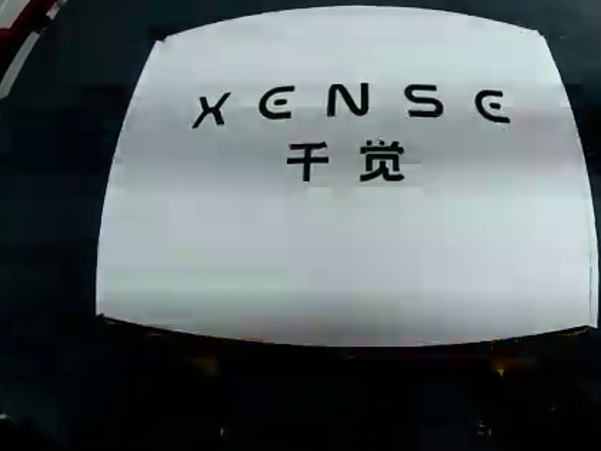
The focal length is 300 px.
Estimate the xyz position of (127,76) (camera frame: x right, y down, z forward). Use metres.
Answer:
(-0.138, -0.113, 0.184)

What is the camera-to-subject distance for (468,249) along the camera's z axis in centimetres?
7.7

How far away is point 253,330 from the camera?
3.36 inches

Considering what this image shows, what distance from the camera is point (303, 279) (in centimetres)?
8.5

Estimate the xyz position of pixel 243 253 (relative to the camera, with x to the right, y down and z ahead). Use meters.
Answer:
(-0.017, 0.008, 0.089)

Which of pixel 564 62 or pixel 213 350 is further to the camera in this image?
pixel 564 62

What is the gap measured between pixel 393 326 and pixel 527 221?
54mm

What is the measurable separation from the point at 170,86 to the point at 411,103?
0.096 m

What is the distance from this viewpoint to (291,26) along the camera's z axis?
4.13 inches

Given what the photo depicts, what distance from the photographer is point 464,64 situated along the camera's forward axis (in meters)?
0.088

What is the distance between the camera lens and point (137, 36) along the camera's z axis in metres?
0.195

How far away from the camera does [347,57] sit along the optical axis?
0.097m

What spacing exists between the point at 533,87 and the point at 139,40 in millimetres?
274

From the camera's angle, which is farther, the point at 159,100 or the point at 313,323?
the point at 159,100

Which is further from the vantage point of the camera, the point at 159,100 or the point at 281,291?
the point at 159,100

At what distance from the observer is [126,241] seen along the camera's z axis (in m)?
0.101

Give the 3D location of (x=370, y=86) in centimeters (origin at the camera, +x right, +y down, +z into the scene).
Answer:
(2.2, -4.8, 9.3)

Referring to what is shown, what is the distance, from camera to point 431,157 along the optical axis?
0.084 meters

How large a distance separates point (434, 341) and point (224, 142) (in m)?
0.091

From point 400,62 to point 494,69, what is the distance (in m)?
0.038

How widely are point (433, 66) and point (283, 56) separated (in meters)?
0.056
